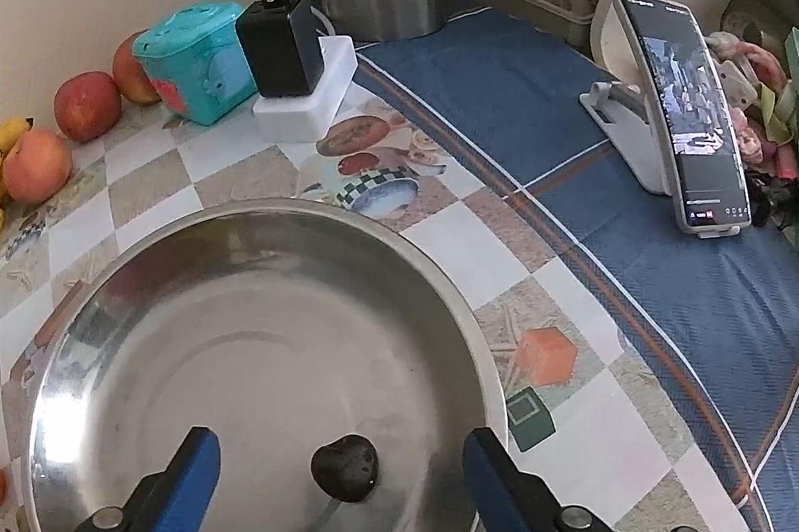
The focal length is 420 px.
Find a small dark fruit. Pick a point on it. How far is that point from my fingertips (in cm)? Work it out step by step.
Where the fingertips would meet: pixel (341, 441), depth ≈ 12.9 cm
Small dark fruit: pixel (345, 465), depth ≈ 15.8 cm
Forward = object depth - fingertip depth = 15.8 - 12.9 = 2.9 cm
Right of the fingertips ≈ 0.2 cm
Down from the fingertips ≈ 1.8 cm
Total distance = √(forward² + right² + down²) = √(2.9² + 0.2² + 1.8²) = 3.4 cm
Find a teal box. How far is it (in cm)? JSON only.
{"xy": [193, 59], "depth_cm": 25.2}
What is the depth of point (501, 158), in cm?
23.9
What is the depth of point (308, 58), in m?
0.236
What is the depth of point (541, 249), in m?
0.205
